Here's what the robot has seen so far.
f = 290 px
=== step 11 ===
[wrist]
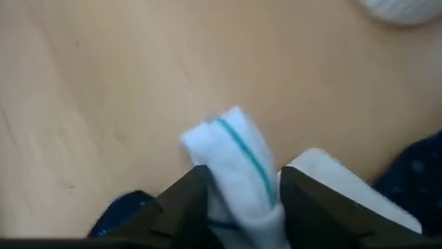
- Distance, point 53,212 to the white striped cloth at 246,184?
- 3.0in or so.
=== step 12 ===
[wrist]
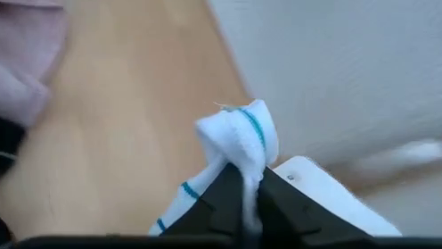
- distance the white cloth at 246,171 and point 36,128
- Estimated: 6.3in.
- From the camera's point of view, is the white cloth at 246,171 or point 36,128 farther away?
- Farther: point 36,128
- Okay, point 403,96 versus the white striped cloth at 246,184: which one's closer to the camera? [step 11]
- Looks like the white striped cloth at 246,184.
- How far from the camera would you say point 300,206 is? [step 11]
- Around 3.3in.
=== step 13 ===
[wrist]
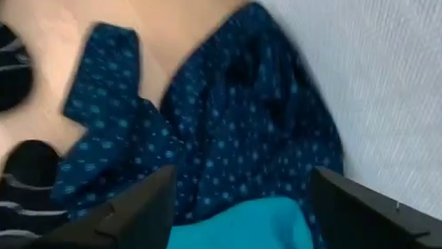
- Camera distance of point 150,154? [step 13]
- 9.8in or so.
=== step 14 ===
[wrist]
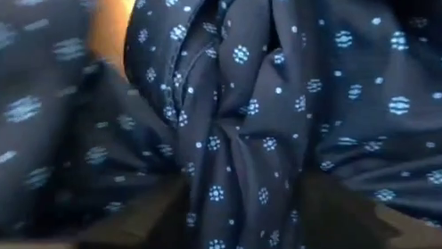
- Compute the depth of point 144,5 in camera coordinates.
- Close to 4.1in.
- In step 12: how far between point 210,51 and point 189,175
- Estimated: 4.8in.
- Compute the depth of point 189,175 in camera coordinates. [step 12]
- 8.5in from the camera.
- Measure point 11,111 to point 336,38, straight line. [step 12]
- About 8.4in apart.
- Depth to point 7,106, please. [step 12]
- 6.8in or so.
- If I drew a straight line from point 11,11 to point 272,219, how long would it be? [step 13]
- Approximately 11.4in.
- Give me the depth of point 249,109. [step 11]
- Point 249,109 sits about 5.1in away.
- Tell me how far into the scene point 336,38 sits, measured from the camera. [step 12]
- I'd estimate 7.6in.
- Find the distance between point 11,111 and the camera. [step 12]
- It's roughly 6.9in from the lens.
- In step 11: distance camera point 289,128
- I'd estimate 5.1in.
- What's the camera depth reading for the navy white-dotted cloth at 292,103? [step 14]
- The depth is 3.6in.
